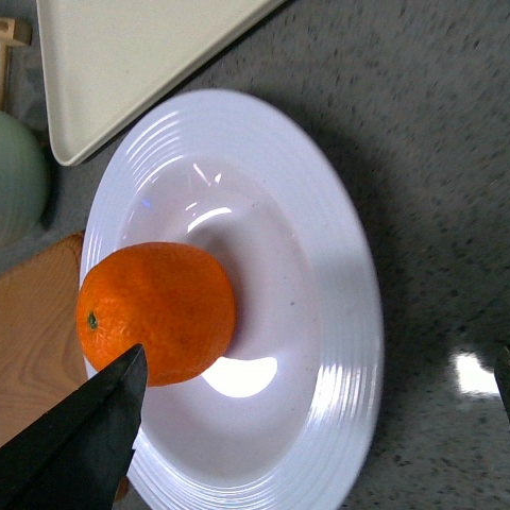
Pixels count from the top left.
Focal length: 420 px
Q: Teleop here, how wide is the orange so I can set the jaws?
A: 2.9 inches
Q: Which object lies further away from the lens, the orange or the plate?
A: the orange
